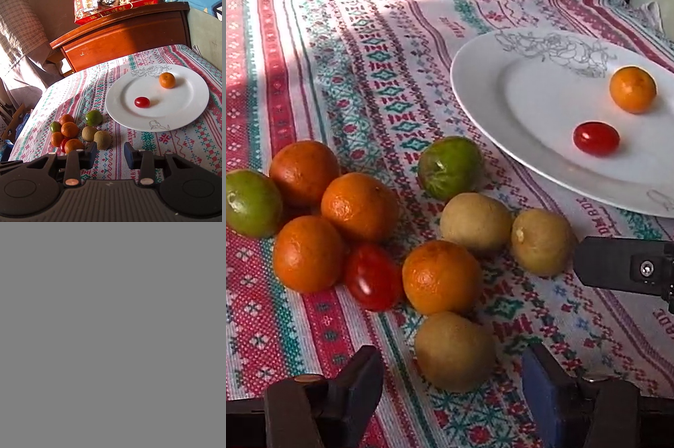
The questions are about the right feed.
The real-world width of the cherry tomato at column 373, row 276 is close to 2.0 centimetres.
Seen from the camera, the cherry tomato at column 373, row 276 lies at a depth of 18.4 centimetres.
